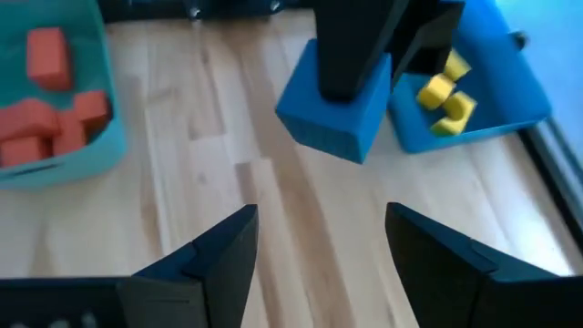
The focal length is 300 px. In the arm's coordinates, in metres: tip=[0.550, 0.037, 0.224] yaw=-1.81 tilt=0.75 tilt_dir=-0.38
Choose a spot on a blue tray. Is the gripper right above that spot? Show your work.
Blue tray: at (496, 109)
Where the gripper would land: (279, 258)
Error right in the picture ≈ 0.315 m
Error up in the picture ≈ 0.213 m
Picture right, in the arm's axes = (cos(yaw), sin(yaw)) = (cos(-1.81), sin(-1.81)) = (-0.237, -0.972)
Picture up, in the arm's axes = (-sin(yaw), cos(yaw)) = (0.972, -0.237)
Move = error right * picture right + error up * picture up = 0.315 * (-0.237, -0.972) + 0.213 * (0.972, -0.237) = (0.132, -0.357) m
Target = tip + move = (0.550, 0.037) + (0.132, -0.357) = (0.682, -0.320) m
Distance to move = sqrt(0.132^2 + (-0.357)^2) = 0.381 m
Lined up (within 0.02 m)? 0.381 >= 0.02, so no
